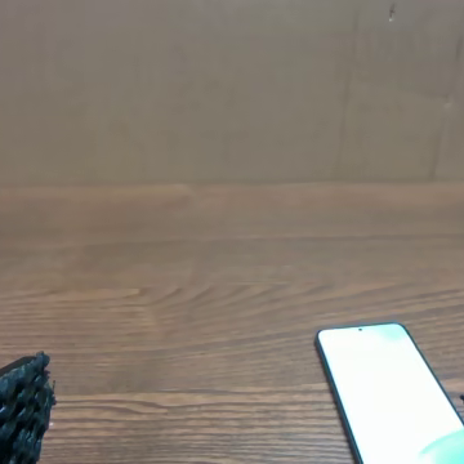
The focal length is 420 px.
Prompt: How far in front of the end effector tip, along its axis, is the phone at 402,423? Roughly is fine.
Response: Still 11 cm.

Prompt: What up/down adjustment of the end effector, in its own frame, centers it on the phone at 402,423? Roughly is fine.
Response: You'd move 15 cm down.

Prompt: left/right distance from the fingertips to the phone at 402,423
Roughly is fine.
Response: Close to 10 cm right.

